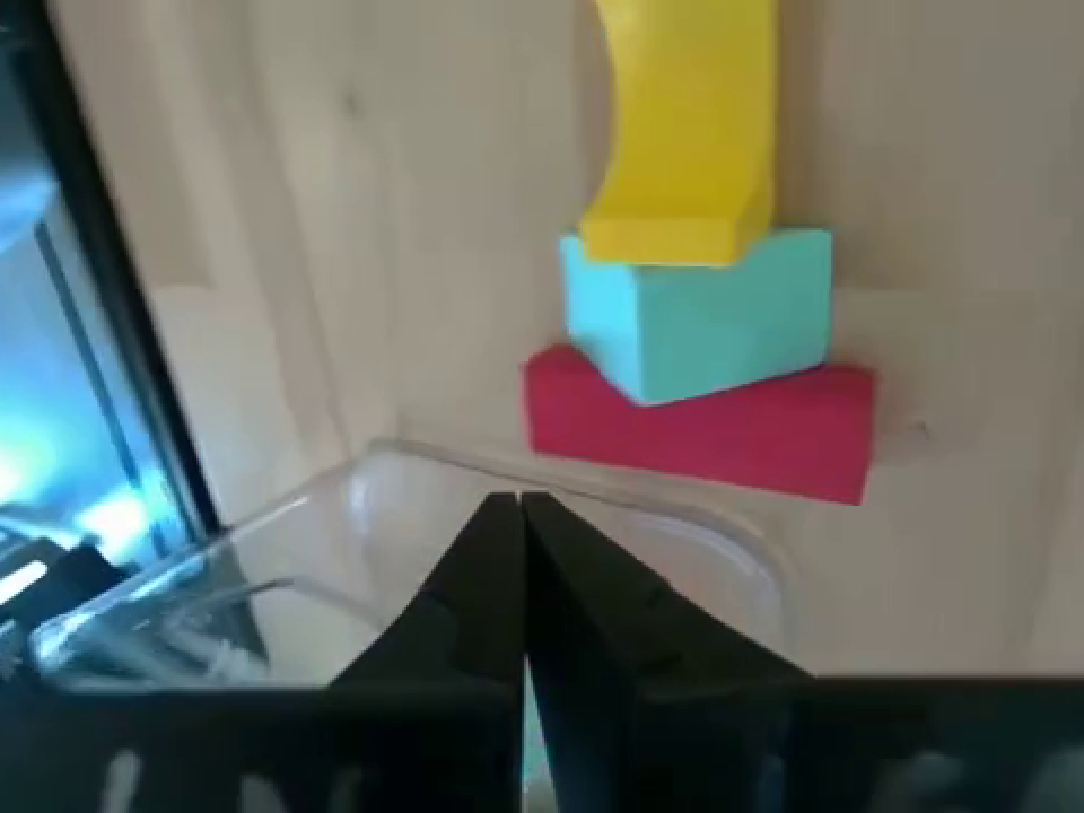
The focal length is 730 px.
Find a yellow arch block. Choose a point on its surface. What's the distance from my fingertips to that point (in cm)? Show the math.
Where the fingertips would meet: at (525, 525), depth: about 10.9 cm
Yellow arch block: at (678, 213), depth: about 13.8 cm
Forward = object depth - fingertip depth = 13.8 - 10.9 = 2.9 cm
Right of the fingertips: about 3.2 cm
Down from the fingertips: about -5.4 cm
Straight-line distance = sqrt(forward^2 + right^2 + down^2) = sqrt(2.9^2 + 3.2^2 + (-5.4)^2) = 6.9 cm
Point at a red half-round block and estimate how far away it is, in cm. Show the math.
Location: (775, 436)
Edges: (524, 394), (873, 438)
Size in the image = sqrt((873 - 524)^2 + (438 - 394)^2) = 352 px
Real size: about 7.9 cm
Distance = focal length * real size / size in the image = 730 * 7.9 / 352 = 16.4 cm
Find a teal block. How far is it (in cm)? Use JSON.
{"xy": [689, 330], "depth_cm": 15.1}
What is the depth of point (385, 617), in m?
0.285
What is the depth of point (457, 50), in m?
0.173
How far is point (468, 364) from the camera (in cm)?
21.0
